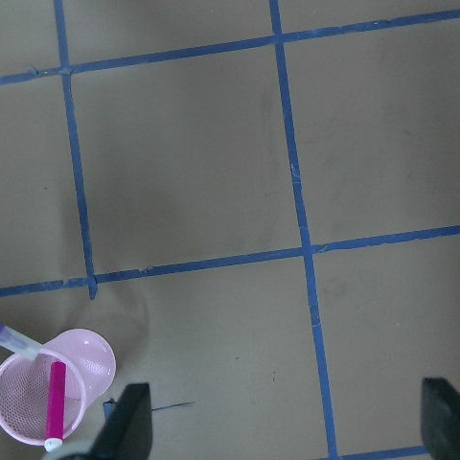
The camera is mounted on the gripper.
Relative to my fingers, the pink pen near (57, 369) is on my left.
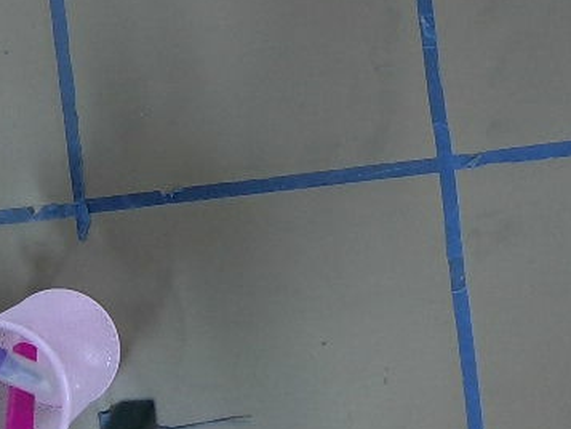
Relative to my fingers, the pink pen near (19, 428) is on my left.
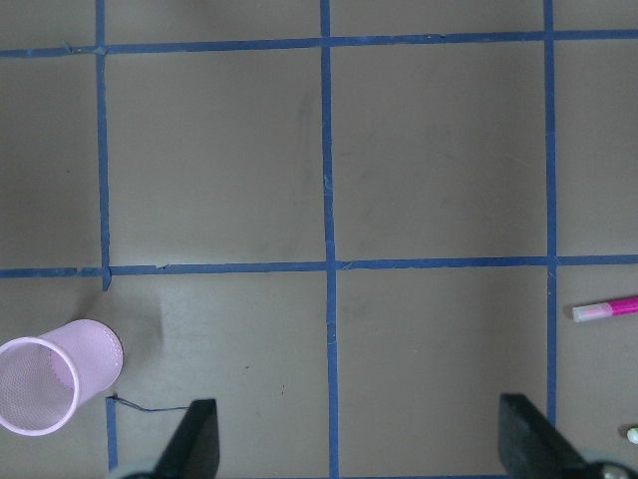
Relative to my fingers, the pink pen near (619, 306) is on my right.
